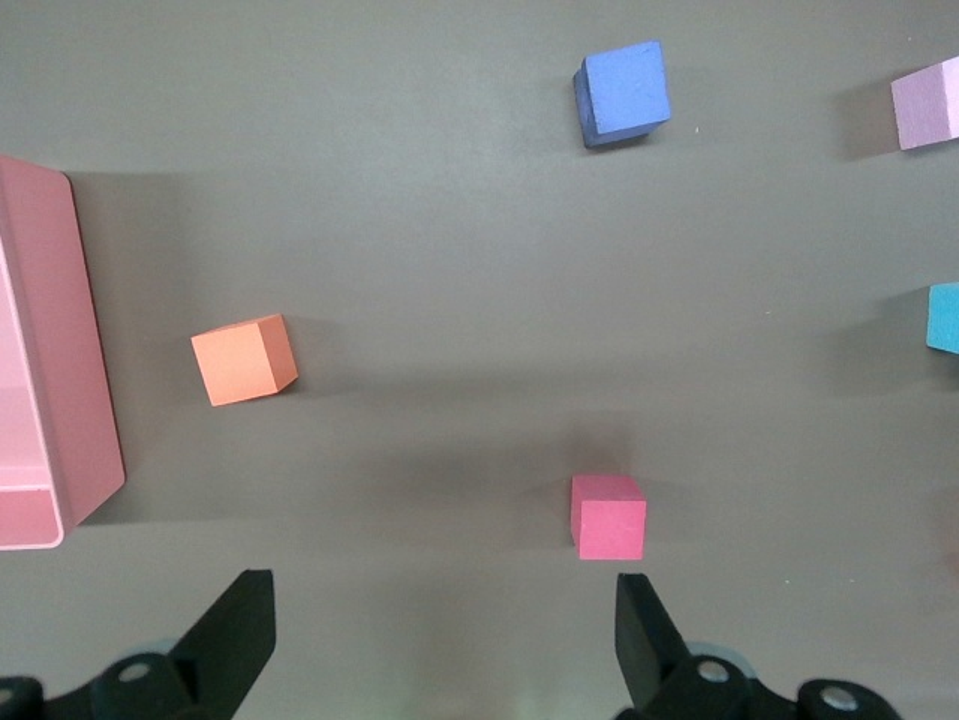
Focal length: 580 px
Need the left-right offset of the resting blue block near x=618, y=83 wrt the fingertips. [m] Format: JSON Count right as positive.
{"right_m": 0.113}
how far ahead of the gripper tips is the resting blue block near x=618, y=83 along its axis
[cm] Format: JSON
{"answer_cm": 30.4}
